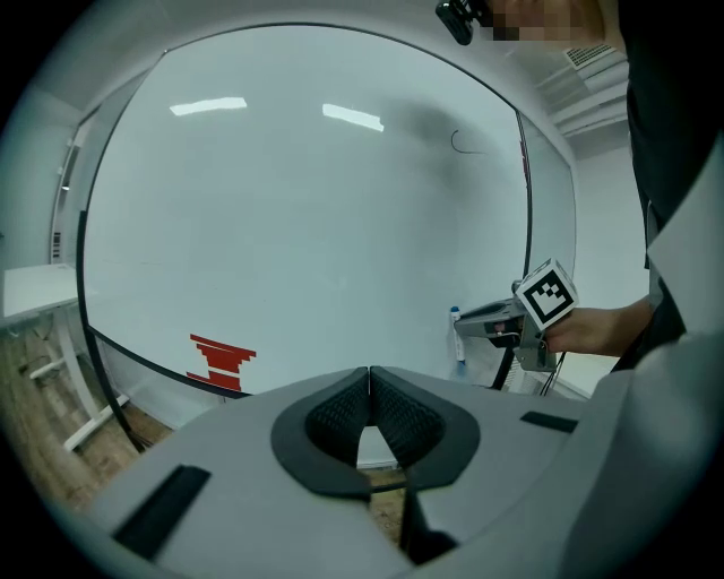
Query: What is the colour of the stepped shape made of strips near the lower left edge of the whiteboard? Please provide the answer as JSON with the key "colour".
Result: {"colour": "red"}
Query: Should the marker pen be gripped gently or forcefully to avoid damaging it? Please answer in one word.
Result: Gently
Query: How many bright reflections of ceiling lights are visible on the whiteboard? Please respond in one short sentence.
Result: There are two bright light reflections on the whiteboard.
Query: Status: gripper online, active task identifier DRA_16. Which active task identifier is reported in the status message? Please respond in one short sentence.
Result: The active task identifier is DRA_16.
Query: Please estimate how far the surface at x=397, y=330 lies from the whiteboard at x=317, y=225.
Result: 8.4 in
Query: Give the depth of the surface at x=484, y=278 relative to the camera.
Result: 12.1 in
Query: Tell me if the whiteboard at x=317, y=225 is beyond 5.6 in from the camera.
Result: yes
